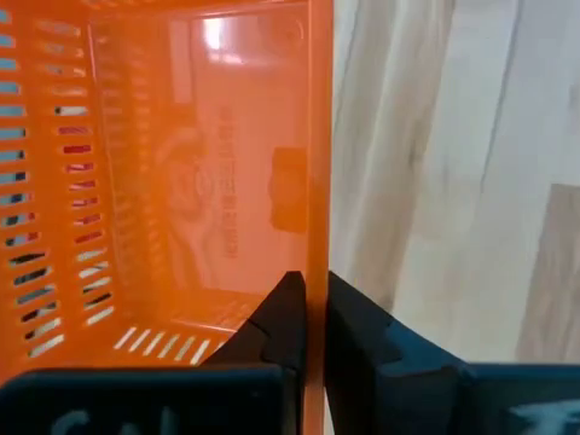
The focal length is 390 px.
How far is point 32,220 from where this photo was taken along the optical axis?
130 millimetres

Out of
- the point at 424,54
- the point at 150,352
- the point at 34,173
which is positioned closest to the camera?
the point at 34,173

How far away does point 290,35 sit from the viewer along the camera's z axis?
0.131 metres

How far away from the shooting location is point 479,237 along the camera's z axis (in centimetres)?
29.7

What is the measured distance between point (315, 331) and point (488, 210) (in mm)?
255

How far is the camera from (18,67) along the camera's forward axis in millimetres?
120

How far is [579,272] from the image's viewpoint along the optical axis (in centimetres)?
27.3

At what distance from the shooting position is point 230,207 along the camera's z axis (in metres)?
0.151

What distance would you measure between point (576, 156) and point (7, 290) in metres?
0.338

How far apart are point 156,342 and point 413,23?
0.314 m

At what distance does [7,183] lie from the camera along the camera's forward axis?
122 millimetres

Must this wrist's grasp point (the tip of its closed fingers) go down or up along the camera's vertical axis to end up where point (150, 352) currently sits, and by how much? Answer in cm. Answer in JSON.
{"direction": "down", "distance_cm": 3.3}

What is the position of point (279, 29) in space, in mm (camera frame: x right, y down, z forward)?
(-4, -63, 131)

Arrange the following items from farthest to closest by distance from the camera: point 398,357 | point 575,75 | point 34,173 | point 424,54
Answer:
point 424,54
point 575,75
point 34,173
point 398,357

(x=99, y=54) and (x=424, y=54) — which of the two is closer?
(x=99, y=54)

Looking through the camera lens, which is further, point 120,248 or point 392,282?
point 392,282

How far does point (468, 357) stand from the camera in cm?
29.2

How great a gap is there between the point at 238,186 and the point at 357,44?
25.3cm

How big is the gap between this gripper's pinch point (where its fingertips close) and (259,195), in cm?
4.9

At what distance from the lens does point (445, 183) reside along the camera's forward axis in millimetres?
309

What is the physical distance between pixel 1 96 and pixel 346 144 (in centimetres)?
26.3

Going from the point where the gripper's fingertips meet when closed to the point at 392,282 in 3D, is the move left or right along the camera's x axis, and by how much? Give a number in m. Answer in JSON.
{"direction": "right", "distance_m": 0.077}

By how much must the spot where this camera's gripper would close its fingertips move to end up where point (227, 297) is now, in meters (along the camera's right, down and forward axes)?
(-0.030, 0.013, 0.049)

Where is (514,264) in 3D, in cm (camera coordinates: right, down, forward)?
(16.1, 3.4, 28.7)

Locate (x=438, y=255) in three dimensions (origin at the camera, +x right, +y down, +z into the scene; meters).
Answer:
(0.113, 0.029, 0.306)

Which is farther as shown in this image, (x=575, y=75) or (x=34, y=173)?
(x=575, y=75)

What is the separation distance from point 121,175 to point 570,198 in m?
0.290
